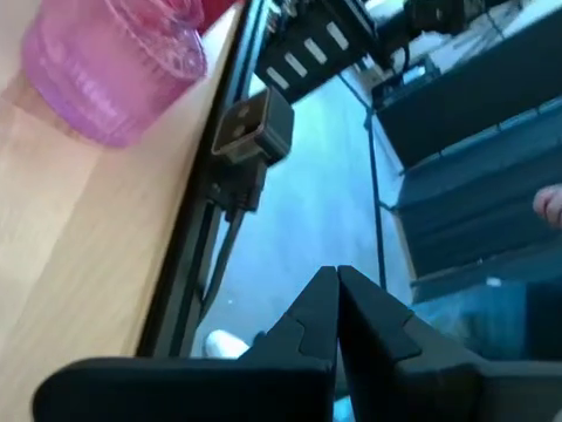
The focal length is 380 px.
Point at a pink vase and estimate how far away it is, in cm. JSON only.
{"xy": [112, 59], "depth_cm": 16.2}
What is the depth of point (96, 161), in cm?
19.3
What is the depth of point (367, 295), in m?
0.084
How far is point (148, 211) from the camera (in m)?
0.208
